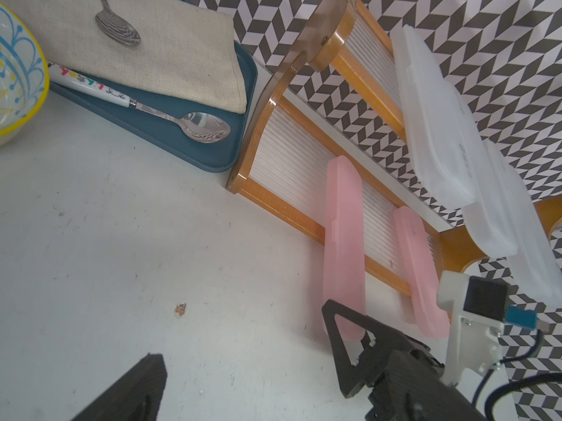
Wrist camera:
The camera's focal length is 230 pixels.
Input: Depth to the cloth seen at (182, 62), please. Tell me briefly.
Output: Approximately 0.283 m.
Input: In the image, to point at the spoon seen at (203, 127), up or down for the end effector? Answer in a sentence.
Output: Nudge it up.
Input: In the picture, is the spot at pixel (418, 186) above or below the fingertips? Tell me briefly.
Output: The spot at pixel (418, 186) appears above the fingertips in the picture.
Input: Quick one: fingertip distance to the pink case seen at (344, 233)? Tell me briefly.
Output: Looks like 0.233 m.
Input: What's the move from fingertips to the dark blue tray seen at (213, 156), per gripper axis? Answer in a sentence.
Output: Head 0.059 m left, 0.028 m up and 0.221 m forward.
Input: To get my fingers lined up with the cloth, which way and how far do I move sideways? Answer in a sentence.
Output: I'd say 0.097 m left.
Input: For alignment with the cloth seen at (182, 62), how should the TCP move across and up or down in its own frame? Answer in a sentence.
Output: The in-plane displacement from the gripper axis to the cloth seen at (182, 62) amounts to 0.097 m left and 0.123 m up.
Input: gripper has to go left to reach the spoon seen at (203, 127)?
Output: yes
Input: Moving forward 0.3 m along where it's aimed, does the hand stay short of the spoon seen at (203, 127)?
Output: no
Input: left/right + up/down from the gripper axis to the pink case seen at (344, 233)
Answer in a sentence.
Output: The sideways and vertical offset from the gripper's axis to the pink case seen at (344, 233) is 0.103 m right and 0.057 m down.
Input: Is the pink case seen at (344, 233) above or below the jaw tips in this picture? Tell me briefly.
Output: In the picture, the pink case seen at (344, 233) is above the jaw tips.
